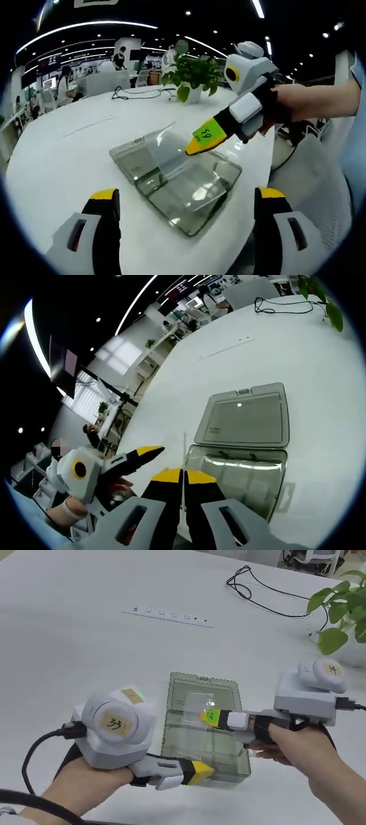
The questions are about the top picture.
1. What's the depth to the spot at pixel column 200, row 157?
Approx. 269 millimetres.
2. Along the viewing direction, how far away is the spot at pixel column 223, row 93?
Approx. 1223 millimetres.
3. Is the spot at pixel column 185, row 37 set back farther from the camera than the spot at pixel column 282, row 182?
Yes.
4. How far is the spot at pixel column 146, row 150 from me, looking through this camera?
Approx. 257 millimetres.
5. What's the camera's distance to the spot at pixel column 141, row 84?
Approx. 2616 millimetres.
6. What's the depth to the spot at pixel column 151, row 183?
Approx. 194 millimetres.
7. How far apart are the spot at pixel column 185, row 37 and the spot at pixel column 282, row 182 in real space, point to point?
Approx. 5446 millimetres.
